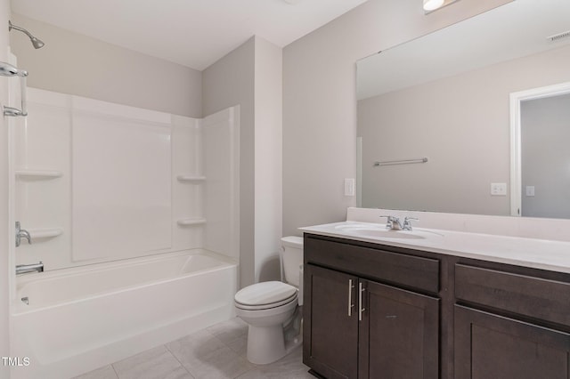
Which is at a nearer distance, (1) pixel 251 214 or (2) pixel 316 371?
(2) pixel 316 371

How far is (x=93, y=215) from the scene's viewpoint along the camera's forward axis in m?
2.35

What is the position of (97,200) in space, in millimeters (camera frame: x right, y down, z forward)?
(-1681, 100, 2381)

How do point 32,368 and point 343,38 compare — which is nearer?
point 32,368

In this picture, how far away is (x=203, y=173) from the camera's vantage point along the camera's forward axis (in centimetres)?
303

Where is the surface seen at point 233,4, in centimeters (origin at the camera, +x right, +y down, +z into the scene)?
(-38, -138, 199)

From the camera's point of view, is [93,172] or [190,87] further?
[190,87]

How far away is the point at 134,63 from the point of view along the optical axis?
2.67 m

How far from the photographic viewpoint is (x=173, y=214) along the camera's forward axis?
285 centimetres

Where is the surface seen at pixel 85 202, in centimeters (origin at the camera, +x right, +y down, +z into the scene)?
(-174, 11, 231)

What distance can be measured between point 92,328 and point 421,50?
280 centimetres

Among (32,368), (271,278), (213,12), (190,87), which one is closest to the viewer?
(32,368)

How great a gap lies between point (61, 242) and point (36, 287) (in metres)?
0.36

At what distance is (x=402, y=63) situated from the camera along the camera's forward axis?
5.93 feet

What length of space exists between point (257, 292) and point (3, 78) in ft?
6.00

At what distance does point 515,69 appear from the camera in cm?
139

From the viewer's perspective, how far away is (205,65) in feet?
9.80

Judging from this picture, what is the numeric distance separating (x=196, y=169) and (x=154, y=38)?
1311 millimetres

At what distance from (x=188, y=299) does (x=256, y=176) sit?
117 cm

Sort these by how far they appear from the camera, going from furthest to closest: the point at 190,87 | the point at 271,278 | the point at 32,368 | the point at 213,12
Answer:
1. the point at 190,87
2. the point at 271,278
3. the point at 213,12
4. the point at 32,368

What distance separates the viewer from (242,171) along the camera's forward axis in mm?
2504

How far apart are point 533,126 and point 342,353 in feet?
4.98

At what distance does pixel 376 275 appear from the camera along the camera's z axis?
4.17 ft
